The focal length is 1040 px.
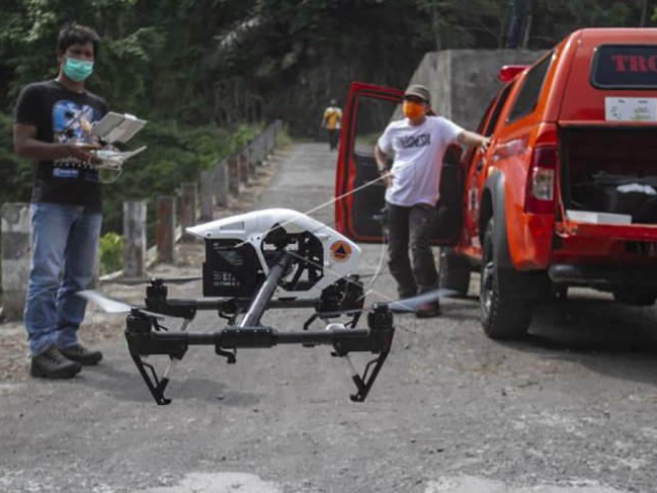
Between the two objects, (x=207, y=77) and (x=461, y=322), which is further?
(x=207, y=77)

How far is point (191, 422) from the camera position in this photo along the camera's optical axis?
533cm

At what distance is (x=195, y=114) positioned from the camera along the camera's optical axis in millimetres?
48536

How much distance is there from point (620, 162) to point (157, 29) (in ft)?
73.8

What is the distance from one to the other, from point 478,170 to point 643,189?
5.55 feet

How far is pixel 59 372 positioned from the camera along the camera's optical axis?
6.29 metres

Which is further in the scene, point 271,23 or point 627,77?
point 271,23

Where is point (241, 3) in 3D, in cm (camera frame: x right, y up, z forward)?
(-394, 1098, 4680)

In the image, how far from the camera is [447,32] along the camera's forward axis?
3927 centimetres

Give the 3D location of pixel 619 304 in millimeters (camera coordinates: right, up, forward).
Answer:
(2742, -545, 9786)

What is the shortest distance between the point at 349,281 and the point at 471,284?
853 cm

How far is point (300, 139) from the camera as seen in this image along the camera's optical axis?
1753 inches

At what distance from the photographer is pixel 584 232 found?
6323mm

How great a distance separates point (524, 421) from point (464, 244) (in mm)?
3700

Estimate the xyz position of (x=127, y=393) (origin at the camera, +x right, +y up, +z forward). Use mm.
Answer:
(-1165, -849, 5983)

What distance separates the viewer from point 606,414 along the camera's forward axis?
18.2 feet

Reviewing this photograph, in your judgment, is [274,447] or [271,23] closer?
[274,447]

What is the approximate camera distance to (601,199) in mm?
7348

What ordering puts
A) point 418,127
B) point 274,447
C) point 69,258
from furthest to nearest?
point 418,127
point 69,258
point 274,447

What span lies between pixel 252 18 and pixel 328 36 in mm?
3503

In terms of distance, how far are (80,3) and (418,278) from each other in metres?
13.7

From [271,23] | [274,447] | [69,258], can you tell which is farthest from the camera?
[271,23]

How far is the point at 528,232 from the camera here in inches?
260
